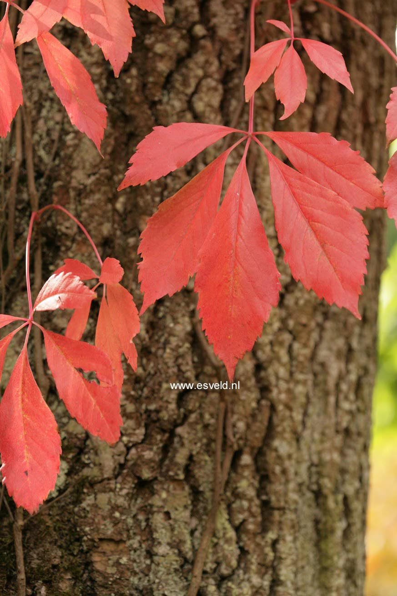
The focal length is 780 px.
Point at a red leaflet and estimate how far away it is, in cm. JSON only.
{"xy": [236, 274], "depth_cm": 35.5}
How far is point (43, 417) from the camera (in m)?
0.370
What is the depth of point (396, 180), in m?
0.344
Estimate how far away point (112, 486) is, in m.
0.464
